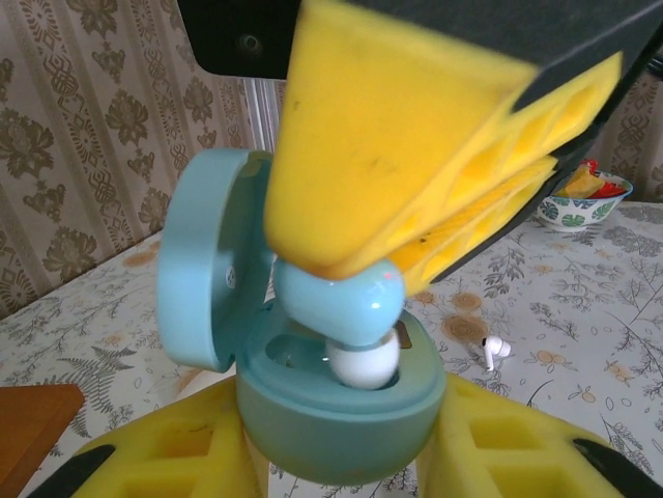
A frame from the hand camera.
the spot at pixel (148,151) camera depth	57.9 cm.
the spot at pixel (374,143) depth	5.3 cm.
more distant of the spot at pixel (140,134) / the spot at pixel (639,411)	The spot at pixel (140,134).
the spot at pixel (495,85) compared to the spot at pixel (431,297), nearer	The spot at pixel (495,85).
